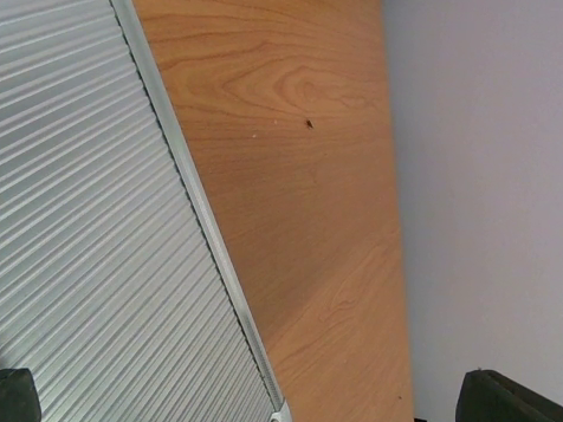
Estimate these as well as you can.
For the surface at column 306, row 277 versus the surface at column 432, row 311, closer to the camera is the surface at column 306, row 277.
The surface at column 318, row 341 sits 39.8 centimetres from the camera.
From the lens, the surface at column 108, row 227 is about 13.2 centimetres away.
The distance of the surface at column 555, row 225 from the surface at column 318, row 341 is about 45.0 centimetres.
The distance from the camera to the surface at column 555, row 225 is 66.9 centimetres.
